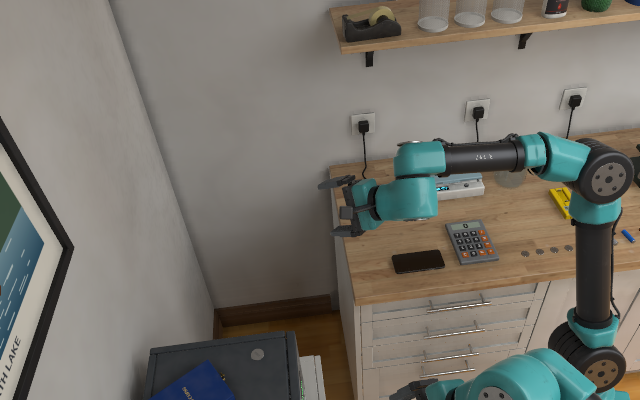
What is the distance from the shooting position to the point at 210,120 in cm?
180.7

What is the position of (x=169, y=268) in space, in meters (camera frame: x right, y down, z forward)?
(-0.510, 0.232, 1.801)

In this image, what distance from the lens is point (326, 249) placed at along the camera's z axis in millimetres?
2305

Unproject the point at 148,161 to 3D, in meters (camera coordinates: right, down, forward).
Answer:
(-0.551, -0.124, 1.709)

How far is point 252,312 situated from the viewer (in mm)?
2524

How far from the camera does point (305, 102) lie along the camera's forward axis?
180.0cm

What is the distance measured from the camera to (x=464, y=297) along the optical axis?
5.482 feet

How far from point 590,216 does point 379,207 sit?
1.396ft

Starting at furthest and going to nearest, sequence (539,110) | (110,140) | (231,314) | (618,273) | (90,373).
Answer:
(231,314) → (539,110) → (618,273) → (110,140) → (90,373)

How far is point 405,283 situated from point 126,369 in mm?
788

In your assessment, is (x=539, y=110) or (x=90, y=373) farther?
(x=539, y=110)

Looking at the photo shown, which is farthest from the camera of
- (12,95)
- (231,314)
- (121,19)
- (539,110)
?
(231,314)

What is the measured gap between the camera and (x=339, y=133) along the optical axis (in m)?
1.901

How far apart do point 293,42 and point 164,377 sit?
40.57 inches

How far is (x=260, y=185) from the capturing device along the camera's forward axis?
2023 millimetres

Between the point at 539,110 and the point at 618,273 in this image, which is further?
the point at 539,110

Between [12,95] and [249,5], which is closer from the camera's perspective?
[12,95]

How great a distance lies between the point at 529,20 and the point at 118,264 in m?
1.252

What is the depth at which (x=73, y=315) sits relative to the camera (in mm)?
1048

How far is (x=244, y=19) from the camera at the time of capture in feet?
5.201

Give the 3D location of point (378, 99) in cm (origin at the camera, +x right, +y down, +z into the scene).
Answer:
(20.1, -34.5, 182.3)

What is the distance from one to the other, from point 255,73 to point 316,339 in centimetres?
133.3

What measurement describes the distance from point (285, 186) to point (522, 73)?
934 mm
